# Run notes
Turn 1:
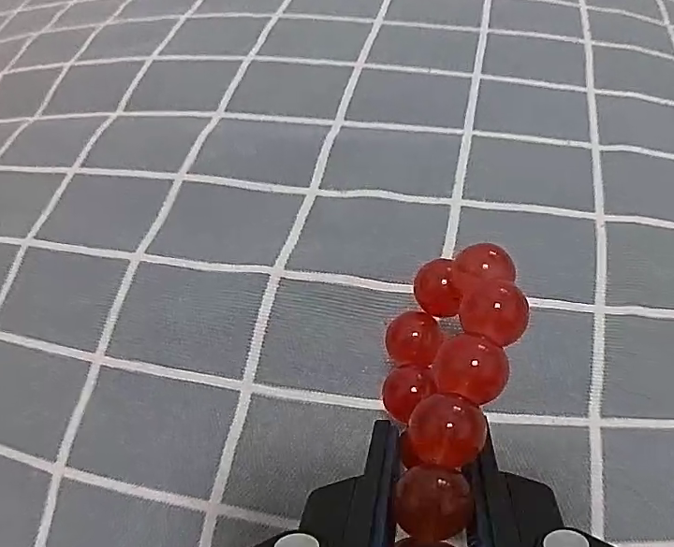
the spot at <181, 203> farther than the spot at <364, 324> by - 1.3 inches
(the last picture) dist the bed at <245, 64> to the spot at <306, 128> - 2.2 inches
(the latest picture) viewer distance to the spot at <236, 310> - 6.8 inches
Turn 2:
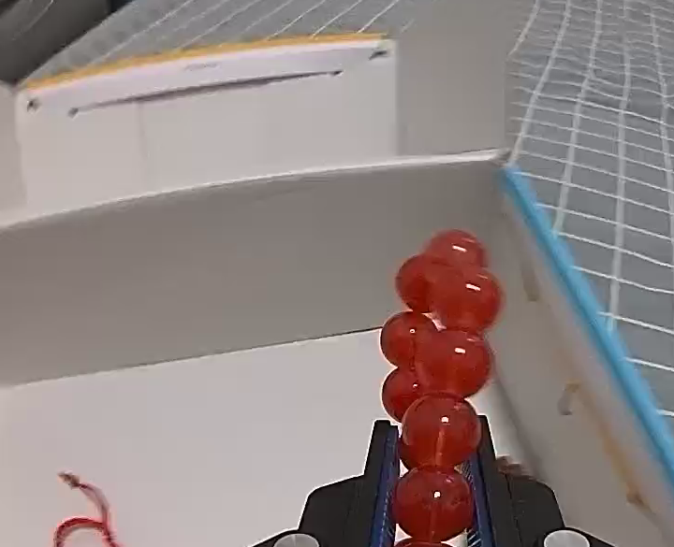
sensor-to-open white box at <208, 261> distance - 11.5 inches
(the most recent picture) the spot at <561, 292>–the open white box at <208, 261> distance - 6.8 inches
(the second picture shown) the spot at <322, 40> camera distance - 18.8 inches
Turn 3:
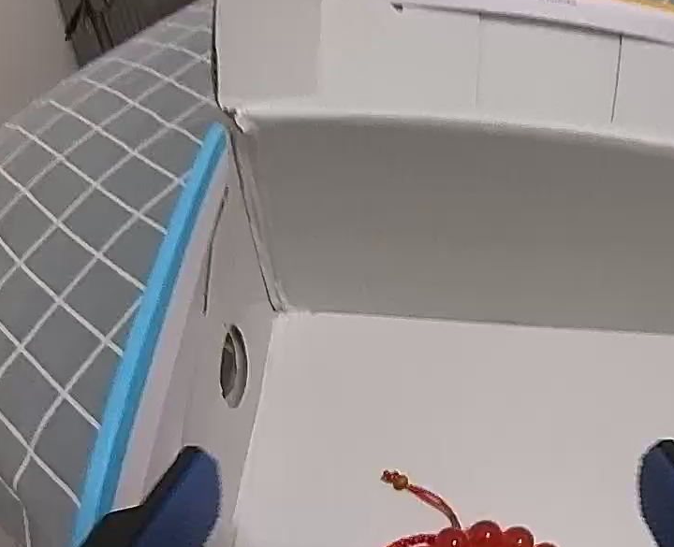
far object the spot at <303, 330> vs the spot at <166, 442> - the spot at <303, 330>
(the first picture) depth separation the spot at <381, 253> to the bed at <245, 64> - 2.5 inches
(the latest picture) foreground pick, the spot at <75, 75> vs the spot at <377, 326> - the spot at <377, 326>
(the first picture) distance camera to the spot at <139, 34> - 10.6 inches
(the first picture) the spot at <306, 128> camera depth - 8.5 inches
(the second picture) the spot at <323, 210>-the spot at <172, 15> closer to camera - the spot at <323, 210>
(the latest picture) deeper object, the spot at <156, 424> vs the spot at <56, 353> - the spot at <56, 353>
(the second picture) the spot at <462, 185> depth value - 11.2 inches
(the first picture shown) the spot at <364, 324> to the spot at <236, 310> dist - 1.5 inches
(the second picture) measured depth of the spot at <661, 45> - 28.1 inches
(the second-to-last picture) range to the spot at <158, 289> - 11.7 inches
